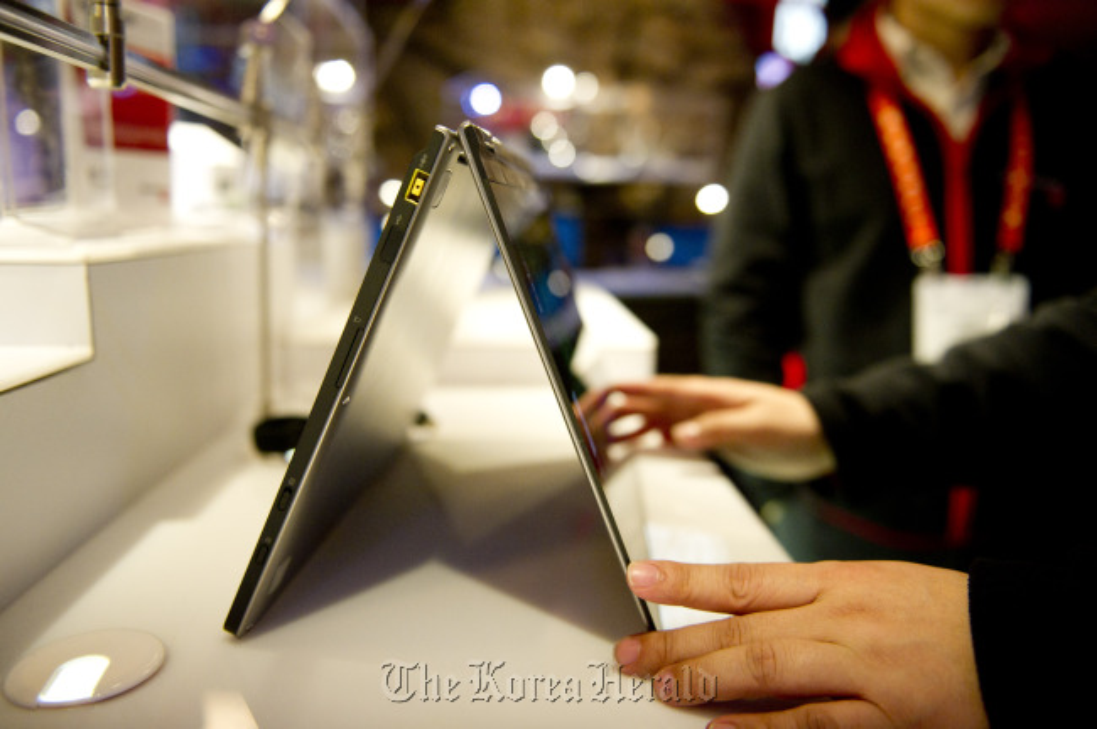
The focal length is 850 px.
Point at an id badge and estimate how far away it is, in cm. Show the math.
Pixel: (964, 309)
Endpoints: (913, 326), (1028, 286)
Size in pixels = √((1028 − 913)² + (326 − 286)²) = 122 px
Actual size ≈ 11.2 cm
Distance from the camera = focal length × actual size ÷ size in pixels = 850 × 11.2 ÷ 122 = 78.0 cm
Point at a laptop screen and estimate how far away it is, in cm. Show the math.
Pixel: (545, 299)
Endpoints: (488, 134), (650, 623)
Size in pixels = √((650 − 488)² + (623 − 134)²) = 515 px
Actual size ≈ 23.5 cm
Distance from the camera = focal length × actual size ÷ size in pixels = 850 × 23.5 ÷ 515 = 38.8 cm
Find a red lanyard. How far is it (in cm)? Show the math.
Pixel: (920, 199)
Endpoints: (881, 147), (1026, 220)
Size in pixels = √((1026 − 881)² + (220 − 147)²) = 162 px
Actual size ≈ 15.3 cm
Distance from the camera = focal length × actual size ÷ size in pixels = 850 × 15.3 ÷ 162 = 80.3 cm
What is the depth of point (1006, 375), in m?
0.59
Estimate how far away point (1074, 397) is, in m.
0.58
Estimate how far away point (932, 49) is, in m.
0.81
